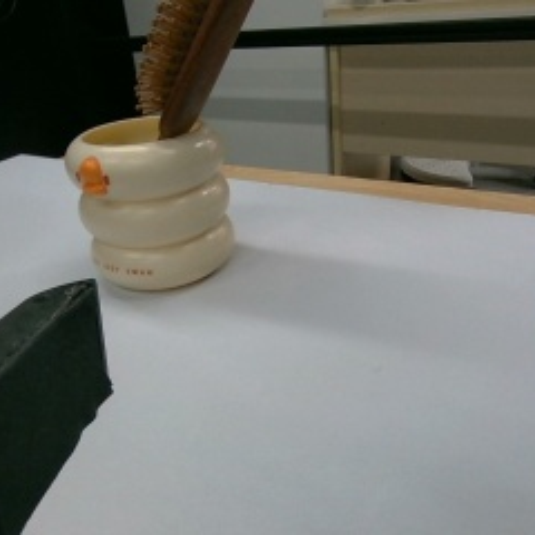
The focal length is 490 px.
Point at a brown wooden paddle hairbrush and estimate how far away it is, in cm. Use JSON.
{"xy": [186, 54], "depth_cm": 26.6}
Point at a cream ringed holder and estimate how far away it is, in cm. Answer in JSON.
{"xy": [150, 206], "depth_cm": 29.7}
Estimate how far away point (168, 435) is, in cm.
22.0
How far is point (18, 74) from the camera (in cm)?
144.9
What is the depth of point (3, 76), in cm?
141.7
